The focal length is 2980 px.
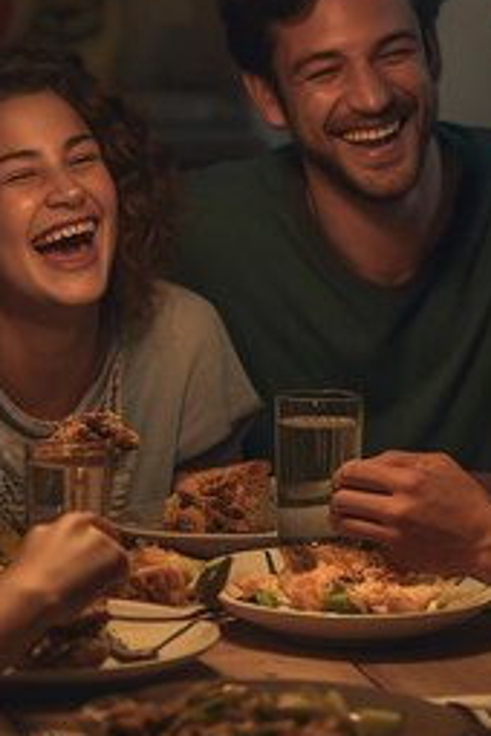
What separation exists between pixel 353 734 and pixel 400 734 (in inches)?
2.0

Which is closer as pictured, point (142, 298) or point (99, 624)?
point (99, 624)

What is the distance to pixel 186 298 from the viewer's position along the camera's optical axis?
301 cm

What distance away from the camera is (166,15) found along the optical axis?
5.93 m

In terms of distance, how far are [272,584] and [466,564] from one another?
0.56 ft

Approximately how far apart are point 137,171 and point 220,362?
0.73ft

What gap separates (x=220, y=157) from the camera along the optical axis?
16.8 feet

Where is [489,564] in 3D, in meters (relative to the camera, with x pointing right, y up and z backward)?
(0.19, -0.15, -2.29)

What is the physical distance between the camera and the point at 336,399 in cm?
246

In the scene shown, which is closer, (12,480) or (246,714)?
(246,714)

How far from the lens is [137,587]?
7.91 ft

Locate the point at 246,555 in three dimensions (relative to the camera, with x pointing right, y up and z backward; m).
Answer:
(0.00, -0.16, -2.56)

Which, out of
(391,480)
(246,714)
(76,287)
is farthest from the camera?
(76,287)

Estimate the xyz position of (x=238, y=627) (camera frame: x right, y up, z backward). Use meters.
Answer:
(-0.01, -0.21, -2.39)

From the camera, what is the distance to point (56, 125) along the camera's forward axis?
289cm

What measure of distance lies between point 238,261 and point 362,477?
81cm

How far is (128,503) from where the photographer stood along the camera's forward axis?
292 cm

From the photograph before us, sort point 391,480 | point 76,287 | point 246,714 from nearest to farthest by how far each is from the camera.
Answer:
point 246,714 < point 391,480 < point 76,287

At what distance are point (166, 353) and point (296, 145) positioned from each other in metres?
0.32

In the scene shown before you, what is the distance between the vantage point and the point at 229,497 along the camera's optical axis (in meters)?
2.65

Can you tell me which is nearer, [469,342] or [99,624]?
[99,624]

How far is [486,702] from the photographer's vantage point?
213 cm

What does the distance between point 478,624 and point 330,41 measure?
784 millimetres
